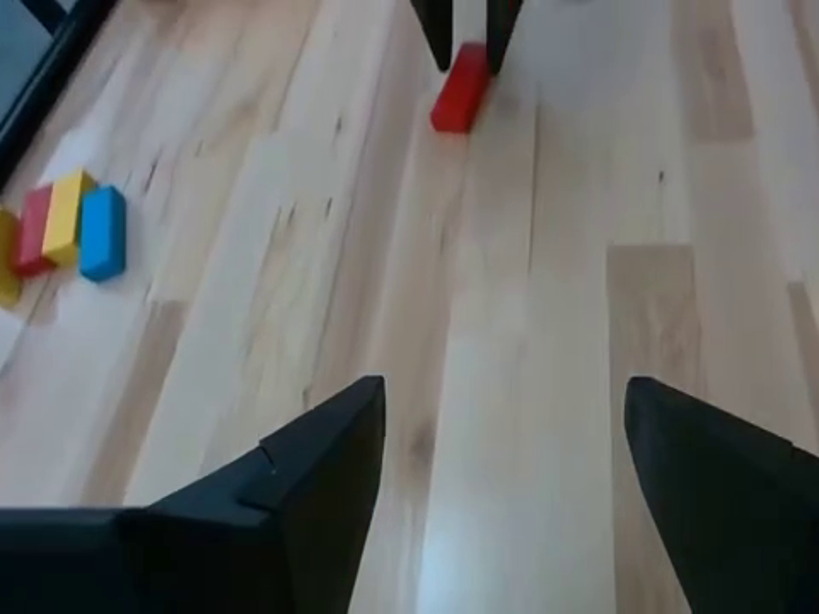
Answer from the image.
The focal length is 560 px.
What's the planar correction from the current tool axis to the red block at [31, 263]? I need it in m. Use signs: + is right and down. -0.317, 0.046
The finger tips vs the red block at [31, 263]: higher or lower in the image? lower
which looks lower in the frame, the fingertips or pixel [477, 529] pixel [477, 529]
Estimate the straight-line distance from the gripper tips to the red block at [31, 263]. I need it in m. 0.429
